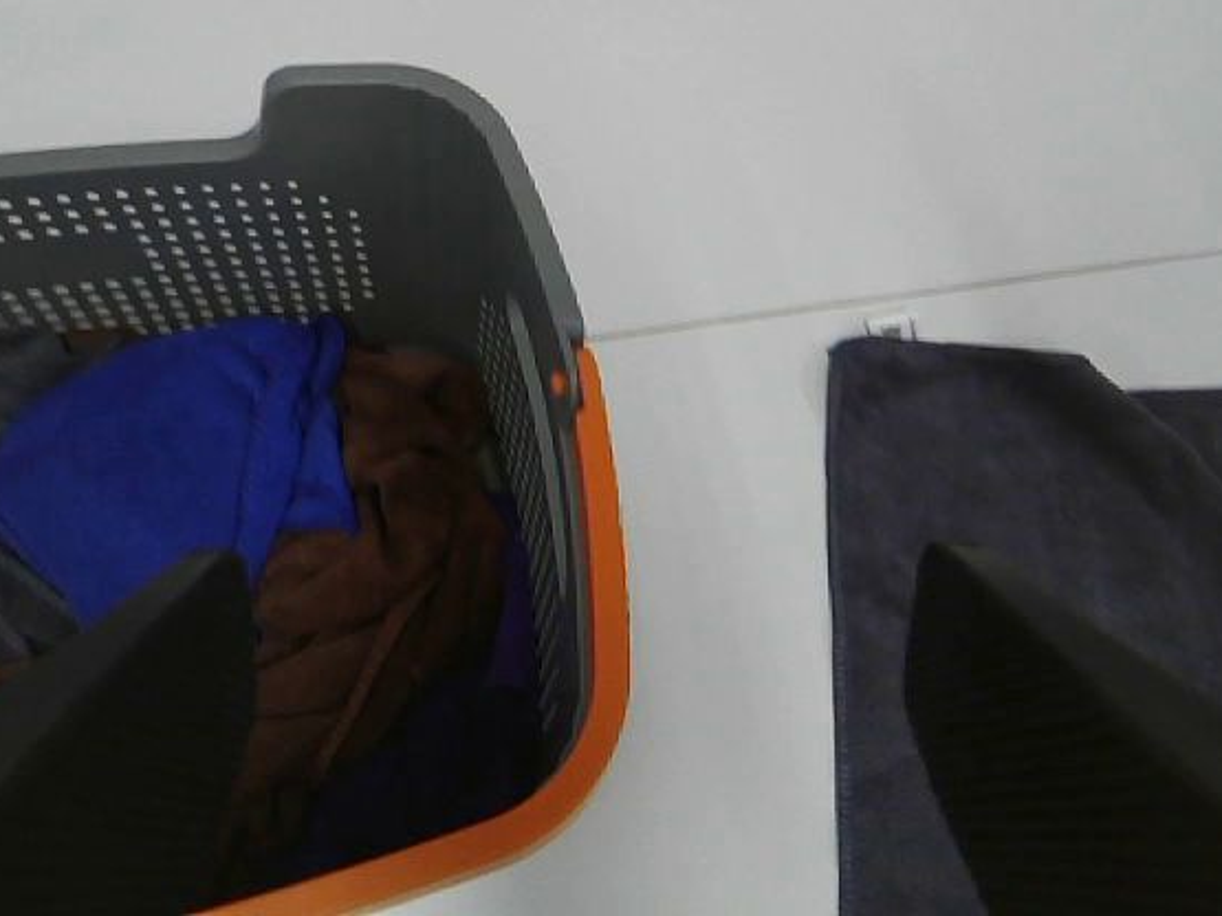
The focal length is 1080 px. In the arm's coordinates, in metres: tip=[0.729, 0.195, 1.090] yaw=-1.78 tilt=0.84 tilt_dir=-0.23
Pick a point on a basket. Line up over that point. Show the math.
Basket: pixel (375, 201)
Going straight down, the gripper lands at: (538, 777)
Gap right in the image: about -0.068 m
Gap up in the image: about 0.216 m
Image right, in the arm's axes = (cos(yaw), sin(yaw)) = (cos(-1.78), sin(-1.78)) = (-0.208, -0.978)
Image up, in the arm's axes = (-sin(yaw), cos(yaw)) = (0.978, -0.208)
Move = gap right * image right + gap up * image up = -0.068 * (-0.208, -0.978) + 0.216 * (0.978, -0.208) = (0.225, 0.022) m
Goal = tip + move = (0.729, 0.195) + (0.225, 0.022) = (0.954, 0.217) m
Length of the move = sqrt(0.225^2 + 0.022^2) = 0.226 m
Lined up before the move (within 0.02 m)? 0.226 >= 0.02, so no
